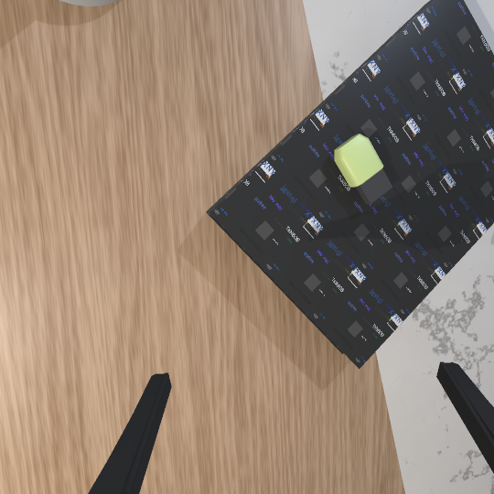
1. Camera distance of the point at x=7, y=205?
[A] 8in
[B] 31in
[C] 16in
A
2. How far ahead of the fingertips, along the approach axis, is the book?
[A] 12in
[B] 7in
B
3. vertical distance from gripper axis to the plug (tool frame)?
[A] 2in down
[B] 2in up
B
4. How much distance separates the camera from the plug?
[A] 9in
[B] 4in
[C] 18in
A
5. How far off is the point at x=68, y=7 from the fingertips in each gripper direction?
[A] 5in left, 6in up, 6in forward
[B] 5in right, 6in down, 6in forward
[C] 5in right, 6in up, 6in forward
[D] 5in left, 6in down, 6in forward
A
